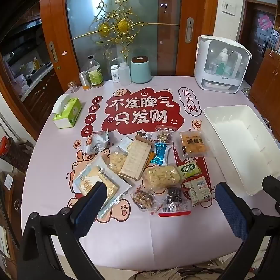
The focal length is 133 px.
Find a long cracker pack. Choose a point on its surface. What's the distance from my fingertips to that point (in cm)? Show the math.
Where the fingertips would meet: pixel (159, 180), depth ≈ 13.1 cm
Long cracker pack: pixel (135, 160), depth ≈ 37.5 cm
Forward = object depth - fingertip depth = 37.5 - 13.1 = 24.4 cm
Right of the fingertips ≈ -6.8 cm
Down from the fingertips ≈ 0.8 cm
Distance = sqrt(forward^2 + right^2 + down^2) = sqrt(24.4^2 + (-6.8)^2 + 0.8^2) = 25.3 cm
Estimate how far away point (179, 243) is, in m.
0.28
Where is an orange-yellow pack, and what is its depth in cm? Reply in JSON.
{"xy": [191, 144], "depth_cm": 39.7}
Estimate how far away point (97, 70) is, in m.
0.57
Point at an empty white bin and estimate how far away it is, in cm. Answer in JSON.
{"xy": [244, 146], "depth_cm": 44.8}
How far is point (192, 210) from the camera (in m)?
0.33
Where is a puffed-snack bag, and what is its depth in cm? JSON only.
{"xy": [161, 177], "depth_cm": 35.1}
